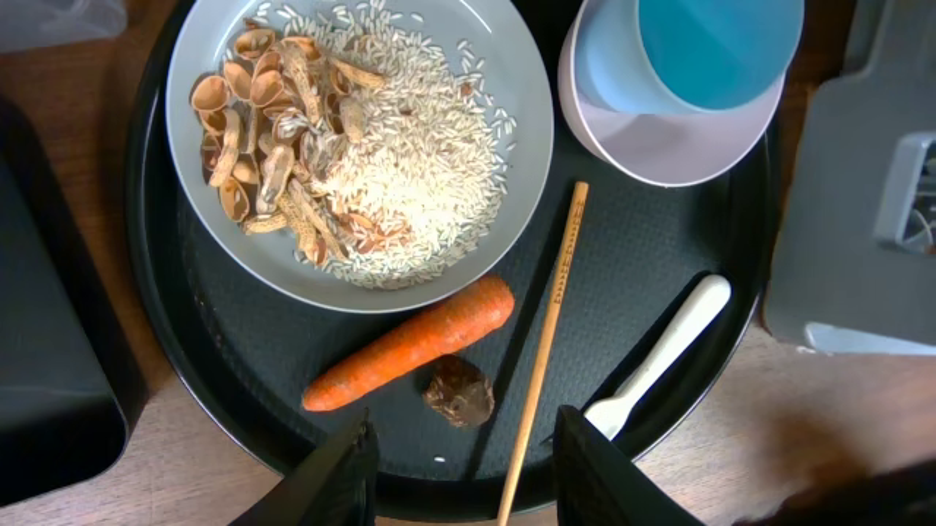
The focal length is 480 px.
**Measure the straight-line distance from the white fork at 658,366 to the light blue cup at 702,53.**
About 19.2 centimeters

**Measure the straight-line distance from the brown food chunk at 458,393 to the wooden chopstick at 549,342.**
About 6.2 centimeters

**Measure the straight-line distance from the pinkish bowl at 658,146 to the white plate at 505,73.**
About 9.3 centimeters

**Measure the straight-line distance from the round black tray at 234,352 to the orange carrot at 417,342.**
About 10.1 centimeters

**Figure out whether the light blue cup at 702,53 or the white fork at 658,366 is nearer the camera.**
The light blue cup

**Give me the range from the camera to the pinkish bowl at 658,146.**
About 25.8 centimeters

